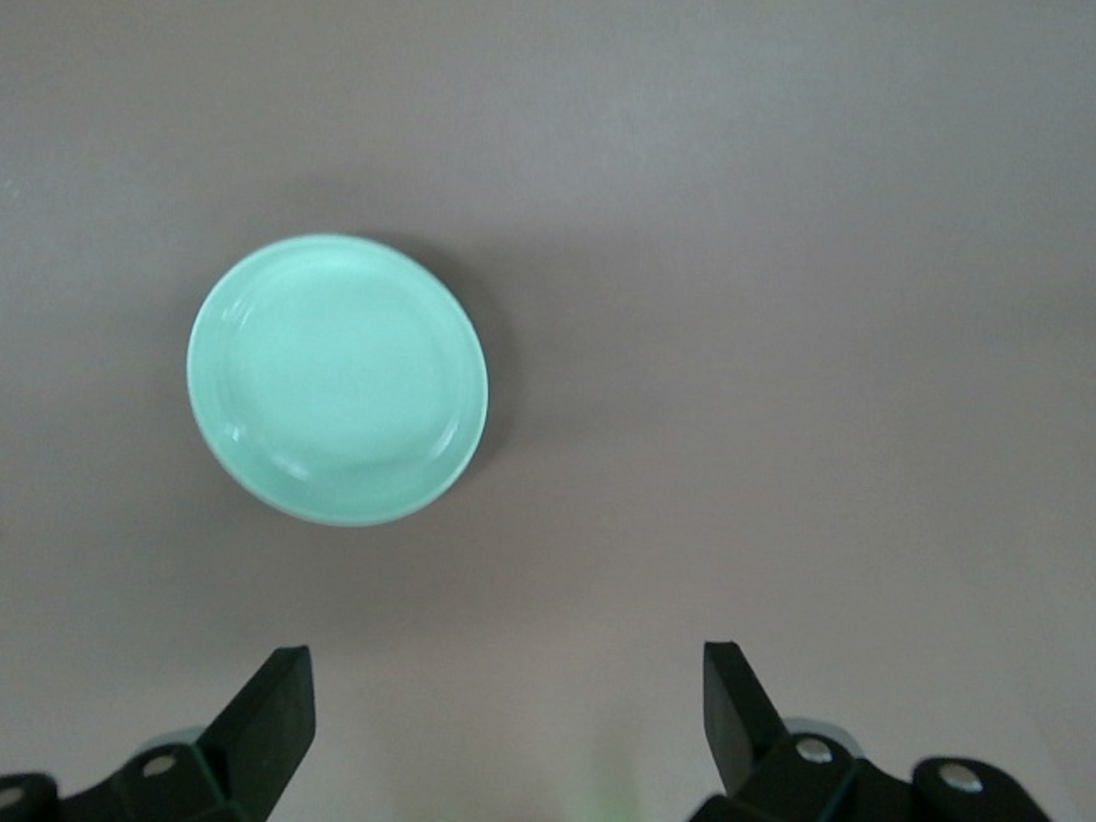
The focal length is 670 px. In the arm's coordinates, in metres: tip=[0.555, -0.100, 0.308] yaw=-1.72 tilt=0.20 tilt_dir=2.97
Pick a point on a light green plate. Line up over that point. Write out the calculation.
Light green plate: at (336, 377)
Where the gripper would land: (532, 361)
Error right in the image ≈ -0.135 m
Error up in the image ≈ -0.007 m
Image right, in the arm's axes = (cos(yaw), sin(yaw)) = (cos(-1.72), sin(-1.72)) = (-0.149, -0.989)
Image up, in the arm's axes = (-sin(yaw), cos(yaw)) = (0.989, -0.149)
Move = error right * image right + error up * image up = -0.135 * (-0.149, -0.989) + (-0.007) * (0.989, -0.149) = (0.013, 0.135) m
Goal = tip + move = (0.555, -0.100) + (0.013, 0.135) = (0.568, 0.035) m
Distance to move = sqrt(0.013^2 + 0.135^2) = 0.136 m
Lined up before moving (within 0.02 m)? 0.136 >= 0.02, so no
